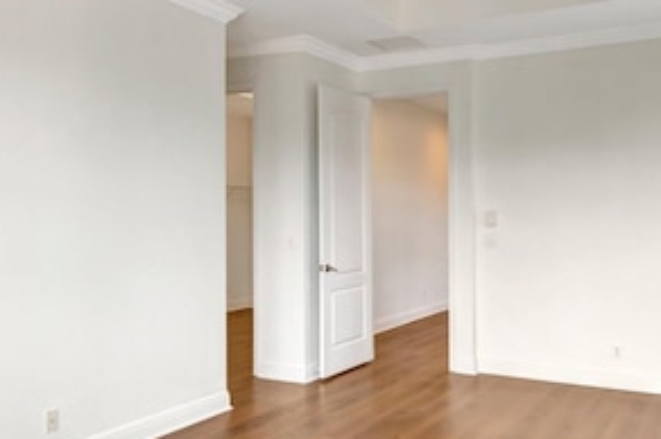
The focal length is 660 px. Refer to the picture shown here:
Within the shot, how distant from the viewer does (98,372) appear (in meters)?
3.65

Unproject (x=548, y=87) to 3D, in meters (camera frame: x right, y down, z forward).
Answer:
(1.71, -1.03, 5.04)

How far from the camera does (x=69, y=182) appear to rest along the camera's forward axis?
3521 millimetres

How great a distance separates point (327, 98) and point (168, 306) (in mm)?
2137

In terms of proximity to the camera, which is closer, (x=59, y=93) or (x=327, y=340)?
(x=59, y=93)

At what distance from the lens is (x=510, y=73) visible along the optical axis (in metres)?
5.22

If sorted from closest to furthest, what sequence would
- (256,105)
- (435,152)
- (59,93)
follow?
(59,93) < (256,105) < (435,152)

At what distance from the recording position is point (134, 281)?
3858 mm

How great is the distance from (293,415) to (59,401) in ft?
4.85

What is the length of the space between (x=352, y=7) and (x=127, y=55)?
56.9 inches

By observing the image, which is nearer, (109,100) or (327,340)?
(109,100)

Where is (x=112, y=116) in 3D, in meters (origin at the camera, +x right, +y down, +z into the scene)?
(-1.18, -0.56, 3.75)

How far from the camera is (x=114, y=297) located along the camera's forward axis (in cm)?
374

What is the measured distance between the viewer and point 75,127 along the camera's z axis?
140 inches

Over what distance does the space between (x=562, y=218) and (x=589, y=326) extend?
85 cm

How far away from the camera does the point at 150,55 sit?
3.95 metres

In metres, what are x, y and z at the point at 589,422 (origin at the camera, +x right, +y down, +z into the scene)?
(1.64, 1.27, 4.03)

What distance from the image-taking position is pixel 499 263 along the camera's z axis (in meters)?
5.28

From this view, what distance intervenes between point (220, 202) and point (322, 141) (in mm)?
1166

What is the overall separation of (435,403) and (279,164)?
222 cm

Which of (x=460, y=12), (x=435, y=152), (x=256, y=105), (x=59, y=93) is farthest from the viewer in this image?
(x=435, y=152)

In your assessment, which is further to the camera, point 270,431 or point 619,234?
point 619,234

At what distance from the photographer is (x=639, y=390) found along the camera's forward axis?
15.3ft
